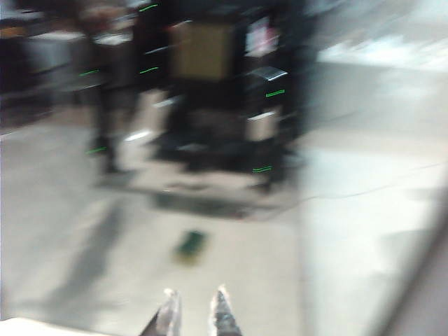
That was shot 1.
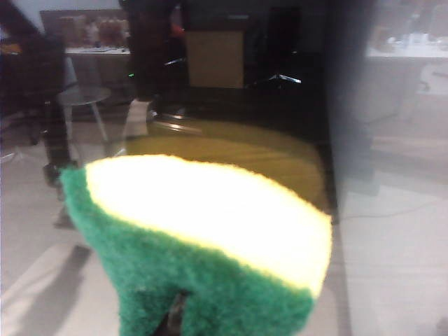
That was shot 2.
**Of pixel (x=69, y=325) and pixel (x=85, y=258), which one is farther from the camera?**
Pixel (x=85, y=258)

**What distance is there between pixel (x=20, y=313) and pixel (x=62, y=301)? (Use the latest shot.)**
Roughly 81 millimetres

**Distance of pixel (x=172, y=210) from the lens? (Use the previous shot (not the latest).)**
Roughly 1111 millimetres

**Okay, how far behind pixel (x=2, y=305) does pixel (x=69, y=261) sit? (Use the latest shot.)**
Roughly 110 millimetres

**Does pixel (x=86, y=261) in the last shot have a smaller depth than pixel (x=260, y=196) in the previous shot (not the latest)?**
Yes

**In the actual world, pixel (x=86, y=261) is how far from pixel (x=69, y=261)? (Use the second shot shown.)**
Roughly 43 millimetres

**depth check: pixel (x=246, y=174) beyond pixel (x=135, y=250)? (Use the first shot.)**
Yes

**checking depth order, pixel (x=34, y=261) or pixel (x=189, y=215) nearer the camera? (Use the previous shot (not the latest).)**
Pixel (x=34, y=261)

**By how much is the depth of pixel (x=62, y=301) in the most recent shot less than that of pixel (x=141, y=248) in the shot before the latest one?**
275 millimetres

